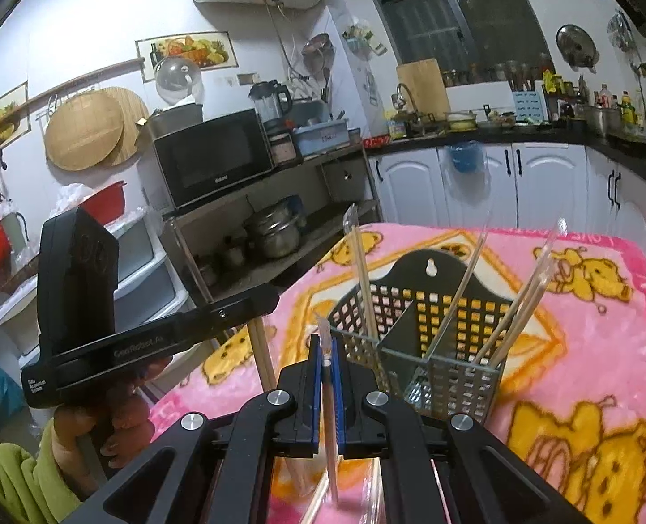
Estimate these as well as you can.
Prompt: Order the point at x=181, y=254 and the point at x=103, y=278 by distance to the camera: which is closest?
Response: The point at x=103, y=278

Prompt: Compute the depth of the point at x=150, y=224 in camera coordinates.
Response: 78.7 cm

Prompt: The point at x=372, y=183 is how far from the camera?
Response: 158.9 cm

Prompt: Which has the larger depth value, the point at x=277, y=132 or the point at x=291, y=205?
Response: The point at x=291, y=205

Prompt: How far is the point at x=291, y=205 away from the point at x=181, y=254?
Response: 62.2 cm

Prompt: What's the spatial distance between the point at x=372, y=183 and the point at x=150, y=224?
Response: 123.5 cm

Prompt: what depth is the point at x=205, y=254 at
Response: 122.6 cm

